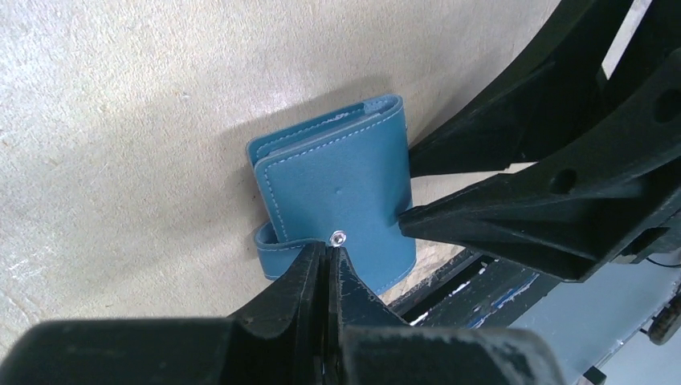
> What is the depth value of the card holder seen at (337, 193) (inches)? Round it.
6 inches
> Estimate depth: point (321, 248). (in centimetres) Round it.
13 centimetres
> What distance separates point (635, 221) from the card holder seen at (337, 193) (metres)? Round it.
0.10 metres
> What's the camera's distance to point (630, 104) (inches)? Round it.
4 inches
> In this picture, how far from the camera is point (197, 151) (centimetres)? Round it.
14 centimetres
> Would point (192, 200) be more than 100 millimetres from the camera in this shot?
Yes
